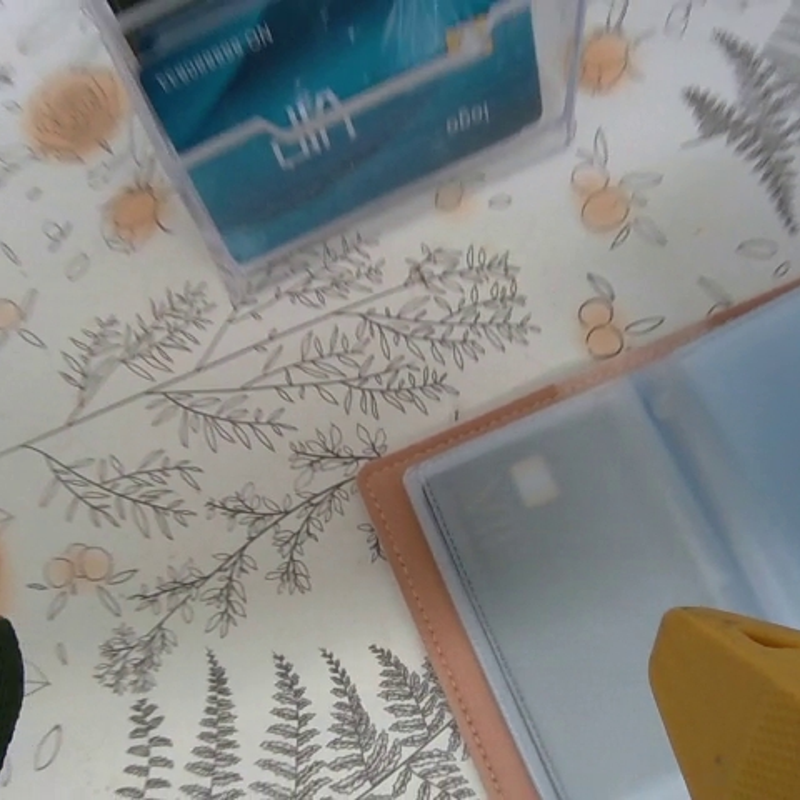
Q1. What's the remaining forward stroke to the holder at (460, 650)? Measure in inches. No need to be exact.
A1. 2 inches

Q2. Determine the lateral and vertical displacement of the end effector required to align it with the holder at (460, 650) in the tool frame. Measure in inches. No need to be exact.
A2. right 1 inch; down 2 inches

